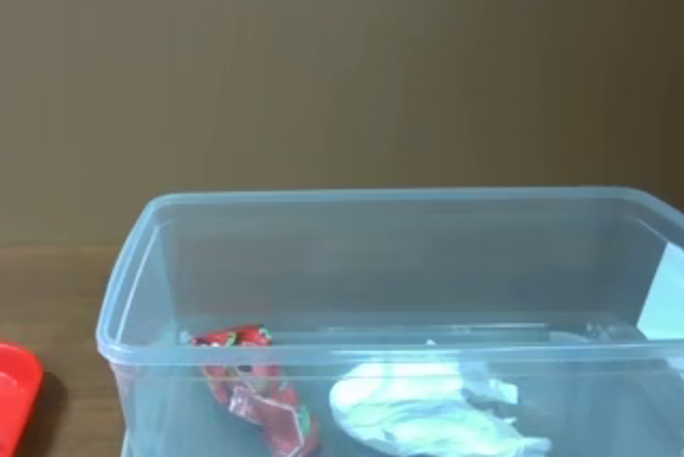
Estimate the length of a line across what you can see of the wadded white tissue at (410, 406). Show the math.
True size ≈ 8.7 cm
Edge pixels: (329, 395), (515, 421)
Size in pixels = √((515 - 329)² + (421 - 395)²) = 188 px
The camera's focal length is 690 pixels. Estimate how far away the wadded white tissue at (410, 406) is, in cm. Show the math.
Distance from the camera = focal length × true size / size in pixels = 690 × 8.7 / 188 = 31.9 cm
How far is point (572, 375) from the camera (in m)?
0.291
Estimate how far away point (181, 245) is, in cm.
44.9
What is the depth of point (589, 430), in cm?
31.1
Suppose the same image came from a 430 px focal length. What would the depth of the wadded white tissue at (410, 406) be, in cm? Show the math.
Distance from the camera = focal length × true size / size in pixels = 430 × 8.7 / 188 = 19.9 cm
